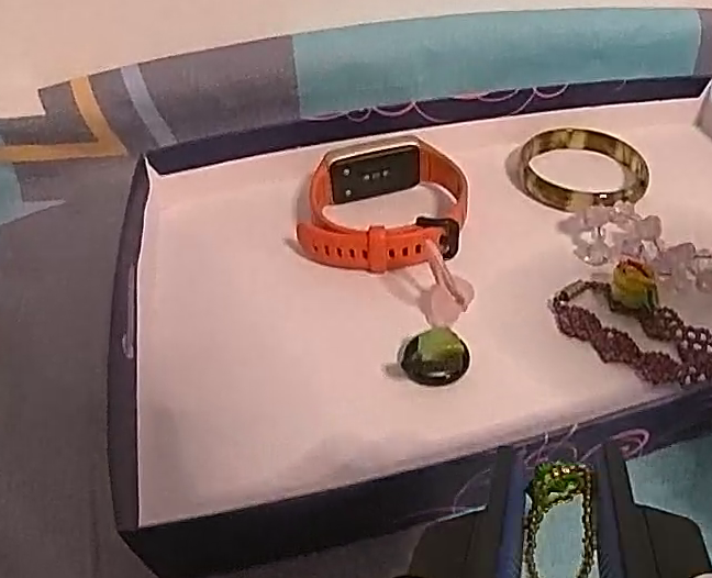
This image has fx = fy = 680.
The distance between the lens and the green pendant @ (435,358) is 8 in.
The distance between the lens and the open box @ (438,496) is 7 in.
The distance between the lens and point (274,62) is 13 in.
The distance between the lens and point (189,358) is 9 in.
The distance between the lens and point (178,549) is 7 in.
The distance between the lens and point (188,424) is 9 in.
